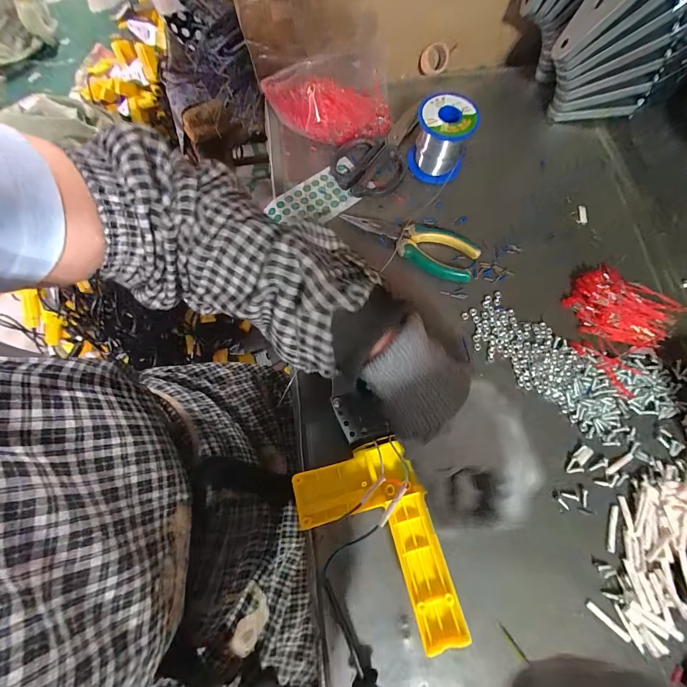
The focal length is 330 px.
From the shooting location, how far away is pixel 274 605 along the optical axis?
0.41 m

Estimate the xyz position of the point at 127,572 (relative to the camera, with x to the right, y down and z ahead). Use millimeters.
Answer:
(-112, 119, 173)

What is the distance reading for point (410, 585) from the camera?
25.0 centimetres

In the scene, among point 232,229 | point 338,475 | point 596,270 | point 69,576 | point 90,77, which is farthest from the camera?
point 90,77

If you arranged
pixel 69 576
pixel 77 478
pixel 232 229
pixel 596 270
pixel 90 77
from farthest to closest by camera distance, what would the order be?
pixel 90 77, pixel 596 270, pixel 232 229, pixel 77 478, pixel 69 576

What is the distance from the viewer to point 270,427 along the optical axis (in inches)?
18.16

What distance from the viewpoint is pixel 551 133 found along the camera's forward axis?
0.43 metres

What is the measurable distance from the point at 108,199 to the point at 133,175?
0.069 ft

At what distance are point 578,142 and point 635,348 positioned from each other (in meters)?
0.28

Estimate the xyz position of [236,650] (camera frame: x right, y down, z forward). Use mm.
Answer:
(-114, 327, 357)

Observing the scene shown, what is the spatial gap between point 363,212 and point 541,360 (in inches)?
9.78

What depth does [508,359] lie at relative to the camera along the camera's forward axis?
1.103 ft

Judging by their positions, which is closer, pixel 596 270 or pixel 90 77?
pixel 596 270

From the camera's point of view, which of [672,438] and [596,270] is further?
[596,270]

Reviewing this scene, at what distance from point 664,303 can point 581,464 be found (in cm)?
20.0

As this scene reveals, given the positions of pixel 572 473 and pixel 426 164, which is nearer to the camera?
pixel 572 473

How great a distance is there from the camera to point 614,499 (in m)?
0.30

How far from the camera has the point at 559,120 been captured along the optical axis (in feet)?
1.41

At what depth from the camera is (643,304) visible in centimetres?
34.5

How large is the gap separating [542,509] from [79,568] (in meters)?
0.34

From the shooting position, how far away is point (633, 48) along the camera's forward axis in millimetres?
350

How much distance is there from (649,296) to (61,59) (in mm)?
2936

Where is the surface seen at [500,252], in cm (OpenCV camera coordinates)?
(17.4, -10.1, 37.0)
